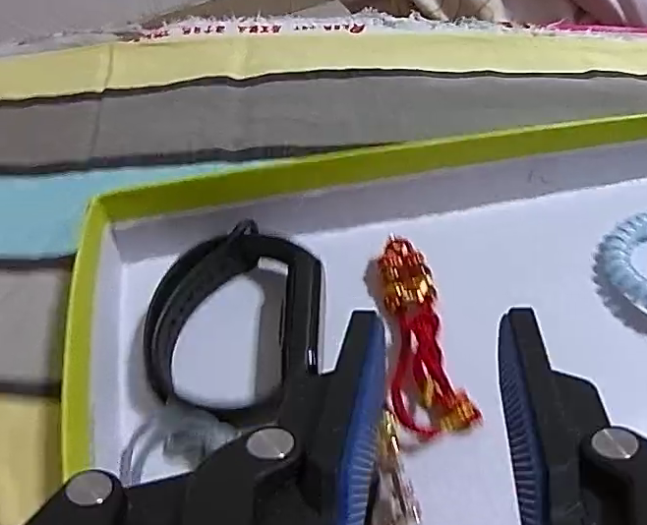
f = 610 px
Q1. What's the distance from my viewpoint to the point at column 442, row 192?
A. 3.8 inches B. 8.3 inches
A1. B

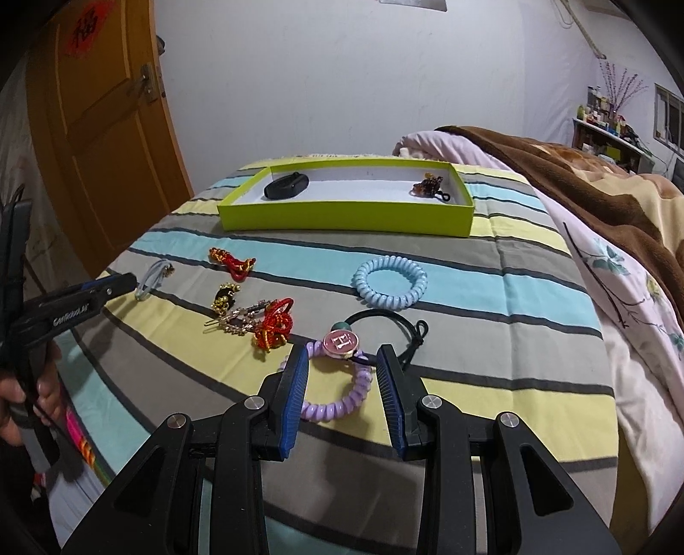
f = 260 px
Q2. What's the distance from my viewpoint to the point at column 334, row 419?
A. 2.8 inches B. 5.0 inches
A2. B

